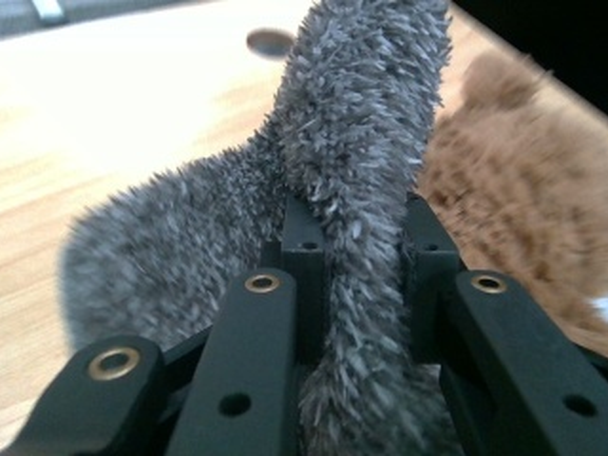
camera depth of the spot at (399, 337) (cm): 8.3
the spot at (487, 284) z distance from camera (cm): 7.6
which farther the spot at (21, 190) or the spot at (386, 71): spot at (21, 190)
the spot at (52, 225) depth (cm): 25.5
the spot at (316, 386) range from camera (cm): 8.7
distance between the spot at (21, 190) and the spot at (52, 225) (cm): 3.4
camera range to the spot at (371, 29) (cm): 10.6
